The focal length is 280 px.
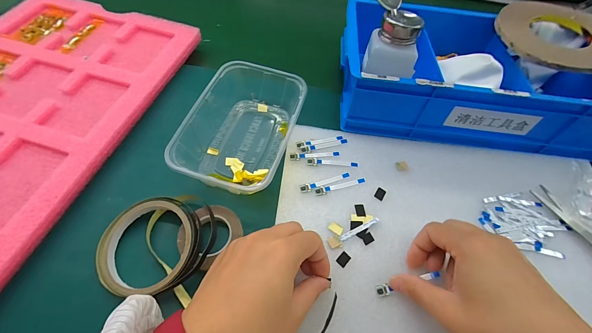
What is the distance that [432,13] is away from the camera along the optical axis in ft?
1.648

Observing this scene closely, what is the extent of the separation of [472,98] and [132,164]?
394 millimetres

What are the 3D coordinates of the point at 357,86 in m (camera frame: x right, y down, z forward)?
(0.068, -0.088, 0.310)

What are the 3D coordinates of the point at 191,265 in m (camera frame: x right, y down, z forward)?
(-0.096, 0.091, 0.258)

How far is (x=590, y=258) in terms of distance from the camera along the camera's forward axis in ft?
0.924

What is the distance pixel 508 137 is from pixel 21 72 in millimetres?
643

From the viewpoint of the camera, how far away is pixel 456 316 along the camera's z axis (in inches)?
8.06

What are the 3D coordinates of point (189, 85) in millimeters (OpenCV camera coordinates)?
(-154, -117, 406)

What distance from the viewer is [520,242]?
0.295m

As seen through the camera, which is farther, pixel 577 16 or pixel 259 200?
pixel 577 16

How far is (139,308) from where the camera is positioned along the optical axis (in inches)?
7.33

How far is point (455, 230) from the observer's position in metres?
0.239

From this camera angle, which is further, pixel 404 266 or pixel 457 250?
pixel 404 266

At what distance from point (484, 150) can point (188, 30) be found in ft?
1.504

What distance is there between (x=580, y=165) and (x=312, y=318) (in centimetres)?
36.6

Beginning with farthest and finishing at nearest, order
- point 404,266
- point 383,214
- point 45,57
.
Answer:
point 45,57
point 383,214
point 404,266

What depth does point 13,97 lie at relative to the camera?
35.4cm

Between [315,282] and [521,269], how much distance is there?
0.153m

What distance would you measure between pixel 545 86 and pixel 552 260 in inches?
11.96

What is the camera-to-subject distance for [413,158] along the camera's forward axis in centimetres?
34.8

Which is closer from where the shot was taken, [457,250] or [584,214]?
[457,250]

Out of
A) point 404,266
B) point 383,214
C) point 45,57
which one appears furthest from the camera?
point 45,57

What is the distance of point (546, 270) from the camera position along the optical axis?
0.926ft
